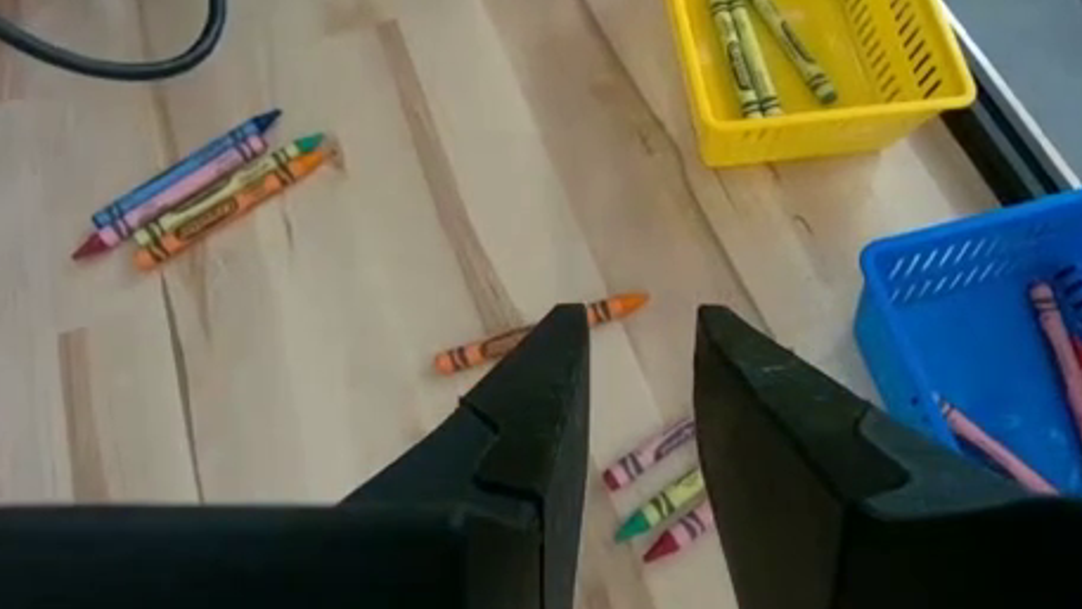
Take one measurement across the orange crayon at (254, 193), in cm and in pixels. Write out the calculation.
Physical size ~ 9.3 cm
Endpoints: (135, 262), (328, 152)
Size in pixels = sqrt((328 - 135)**2 + (262 - 152)**2) = 222 px
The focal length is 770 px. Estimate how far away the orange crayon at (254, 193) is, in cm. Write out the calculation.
Depth = focal length * physical size / size in pixels = 770 * 9.3 / 222 = 32.3 cm
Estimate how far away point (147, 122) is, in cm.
36.0
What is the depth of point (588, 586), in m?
0.277
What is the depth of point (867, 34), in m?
0.370
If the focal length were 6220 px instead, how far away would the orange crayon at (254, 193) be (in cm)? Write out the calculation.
Depth = focal length * physical size / size in pixels = 6220 * 9.3 / 222 = 260.6 cm
